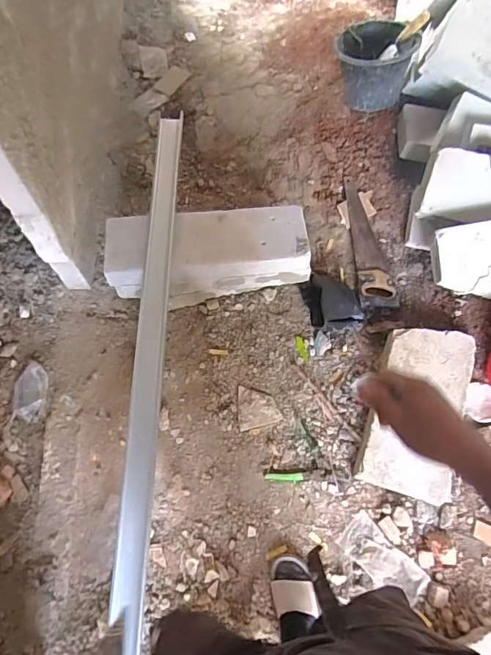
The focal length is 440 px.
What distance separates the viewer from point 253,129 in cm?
173.6

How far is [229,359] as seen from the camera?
137.5 cm

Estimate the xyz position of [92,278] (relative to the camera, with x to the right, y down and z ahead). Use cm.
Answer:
(-49.1, -15.7, 142.5)

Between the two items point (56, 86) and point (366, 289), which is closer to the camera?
point (56, 86)

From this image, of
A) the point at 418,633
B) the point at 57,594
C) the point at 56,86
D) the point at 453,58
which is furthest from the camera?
the point at 453,58

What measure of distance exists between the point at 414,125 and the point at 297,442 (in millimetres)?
1121

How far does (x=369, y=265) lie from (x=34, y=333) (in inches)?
43.35

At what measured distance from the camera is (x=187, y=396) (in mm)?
1330

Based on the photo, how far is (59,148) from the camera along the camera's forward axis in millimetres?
1216

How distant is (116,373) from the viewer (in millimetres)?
1336

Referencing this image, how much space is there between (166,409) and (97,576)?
1.500ft

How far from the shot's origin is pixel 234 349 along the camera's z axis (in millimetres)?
1391

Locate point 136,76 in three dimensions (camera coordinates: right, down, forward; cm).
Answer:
(-46.4, -107.0, 188.9)

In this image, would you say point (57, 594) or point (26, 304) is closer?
point (57, 594)

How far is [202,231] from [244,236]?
4.85 inches

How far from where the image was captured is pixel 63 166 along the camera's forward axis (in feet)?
4.029

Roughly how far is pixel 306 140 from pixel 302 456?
44.68 inches

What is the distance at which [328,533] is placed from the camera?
120.0 cm

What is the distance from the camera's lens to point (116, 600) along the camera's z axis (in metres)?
0.953

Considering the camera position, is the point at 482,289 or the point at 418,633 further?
the point at 482,289

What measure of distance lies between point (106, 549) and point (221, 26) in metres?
2.194

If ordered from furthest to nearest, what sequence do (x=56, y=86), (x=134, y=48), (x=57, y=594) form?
(x=134, y=48) > (x=56, y=86) > (x=57, y=594)

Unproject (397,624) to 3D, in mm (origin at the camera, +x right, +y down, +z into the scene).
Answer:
(182, 356, 531)
